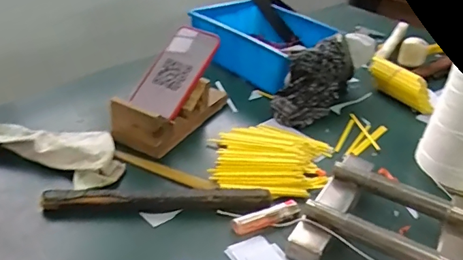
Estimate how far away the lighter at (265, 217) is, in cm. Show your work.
Opposite edges: (232, 229), (299, 206)
Actual size ≈ 8.2 cm
Apparent size = sqrt((299 - 232)^2 + (229 - 206)^2) = 71 px
Focal length ≈ 460 px
Depth = focal length * actual size / apparent size = 460 * 8.2 / 71 = 53.1 cm
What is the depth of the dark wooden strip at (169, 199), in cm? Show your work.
Opposite edges: (40, 202), (272, 200)
Actual size ≈ 27.1 cm
Apparent size = sqrt((272 - 40)^2 + (202 - 200)^2) = 232 px
Depth = focal length * actual size / apparent size = 460 * 27.1 / 232 = 53.7 cm
